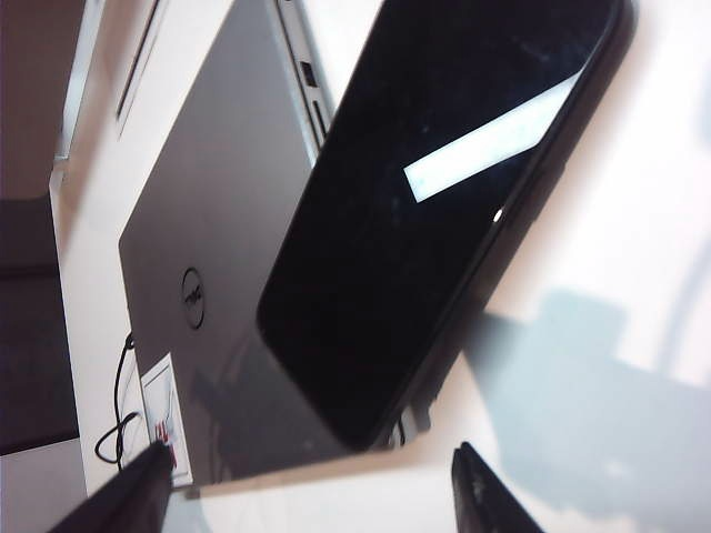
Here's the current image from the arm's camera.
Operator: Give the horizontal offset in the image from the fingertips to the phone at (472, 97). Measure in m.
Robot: Right by 0.040 m.
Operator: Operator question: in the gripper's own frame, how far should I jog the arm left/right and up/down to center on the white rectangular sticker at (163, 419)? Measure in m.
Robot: Left by 0.149 m, then down by 0.225 m.
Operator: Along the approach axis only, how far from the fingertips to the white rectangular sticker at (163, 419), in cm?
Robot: Approx. 20.7 cm.
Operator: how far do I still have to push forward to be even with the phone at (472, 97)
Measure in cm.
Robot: Approx. 9.5 cm.
